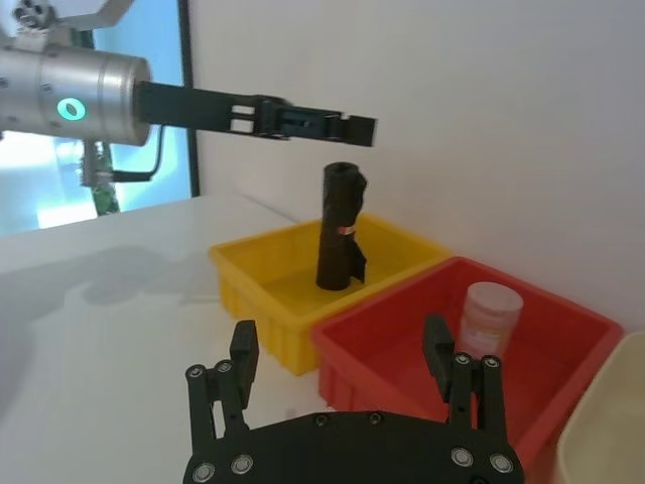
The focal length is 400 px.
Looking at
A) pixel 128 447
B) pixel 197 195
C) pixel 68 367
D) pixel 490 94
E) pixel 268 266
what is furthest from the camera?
pixel 197 195

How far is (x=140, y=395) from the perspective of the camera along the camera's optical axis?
35.5cm

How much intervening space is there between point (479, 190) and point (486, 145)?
5.2cm

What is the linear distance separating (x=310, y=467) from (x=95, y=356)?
14.76 inches

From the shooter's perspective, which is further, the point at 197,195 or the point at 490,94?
the point at 197,195

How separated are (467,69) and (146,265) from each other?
18.71 inches

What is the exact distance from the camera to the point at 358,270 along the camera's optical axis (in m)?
0.52

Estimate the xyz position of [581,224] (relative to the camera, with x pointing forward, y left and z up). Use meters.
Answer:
(0.398, -0.260, 0.018)

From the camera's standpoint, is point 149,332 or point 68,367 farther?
point 149,332

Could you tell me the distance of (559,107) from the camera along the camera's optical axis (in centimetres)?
38.2

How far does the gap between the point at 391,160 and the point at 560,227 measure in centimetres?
22.7

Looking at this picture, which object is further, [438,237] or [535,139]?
[438,237]

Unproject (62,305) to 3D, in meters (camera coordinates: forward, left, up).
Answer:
(0.461, 0.307, -0.074)

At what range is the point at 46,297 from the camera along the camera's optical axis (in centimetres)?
47.2

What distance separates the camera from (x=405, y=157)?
20.80 inches

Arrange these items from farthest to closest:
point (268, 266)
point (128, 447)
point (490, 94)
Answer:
point (268, 266)
point (490, 94)
point (128, 447)

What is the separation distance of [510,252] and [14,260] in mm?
648

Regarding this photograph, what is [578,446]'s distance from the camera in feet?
1.04

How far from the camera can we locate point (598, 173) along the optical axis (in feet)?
1.23

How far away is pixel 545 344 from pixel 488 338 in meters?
0.09

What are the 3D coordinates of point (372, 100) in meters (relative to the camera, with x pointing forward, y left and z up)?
(0.542, -0.066, 0.194)

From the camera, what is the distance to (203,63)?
838mm

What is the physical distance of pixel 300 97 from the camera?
0.64 metres
